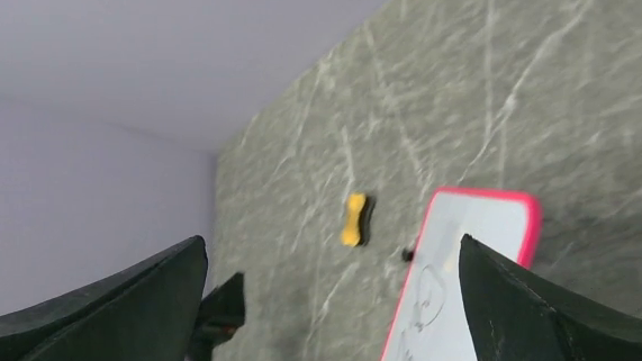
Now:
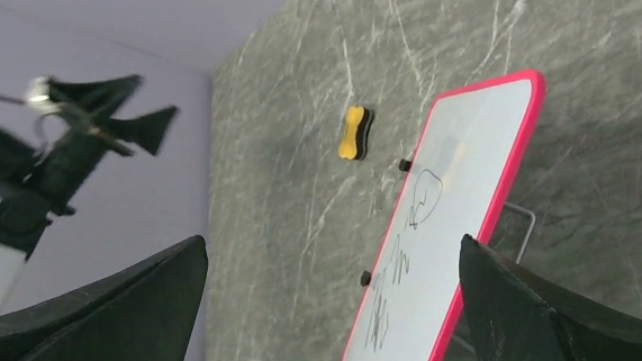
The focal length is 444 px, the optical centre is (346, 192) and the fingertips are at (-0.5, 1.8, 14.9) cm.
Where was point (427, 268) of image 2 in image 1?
out of view
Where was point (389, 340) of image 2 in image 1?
out of view
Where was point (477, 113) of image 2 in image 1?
[476, 215]
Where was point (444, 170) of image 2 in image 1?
[447, 269]
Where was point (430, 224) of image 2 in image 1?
[436, 328]
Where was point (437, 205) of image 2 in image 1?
[443, 309]
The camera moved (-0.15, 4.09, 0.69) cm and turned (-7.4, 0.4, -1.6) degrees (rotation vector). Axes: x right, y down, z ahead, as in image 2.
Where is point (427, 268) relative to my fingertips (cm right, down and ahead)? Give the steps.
Match in image 1: out of view, so can't triangulate
Estimated depth ≈ 33.0 cm
Right of the camera = (x - centre x) · depth / focal length = (427 - 346) · 33.0 / 444 = 6.0 cm
Down from the camera = (y - centre y) · depth / focal length = (268 - 192) · 33.0 / 444 = 5.6 cm
From the fingertips = (right, down, depth) - fingertips = (6.0, 5.6, 33.0) - (-0.5, 1.8, 14.9) = (6.5, 3.8, 18.1) cm
Between the fingers? no
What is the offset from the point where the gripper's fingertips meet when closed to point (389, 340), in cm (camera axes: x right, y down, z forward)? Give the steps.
Match in image 1: out of view, so can't triangulate
Estimated depth ≈ 36.7 cm
Right of the camera = (x - centre x) · depth / focal length = (389 - 346) · 36.7 / 444 = 3.6 cm
Down from the camera = (y - centre y) · depth / focal length = (340 - 192) · 36.7 / 444 = 12.2 cm
From the fingertips = (right, down, depth) - fingertips = (3.6, 12.2, 36.7) - (-0.5, 1.8, 14.9) = (4.1, 10.4, 21.8) cm
Between the fingers? no
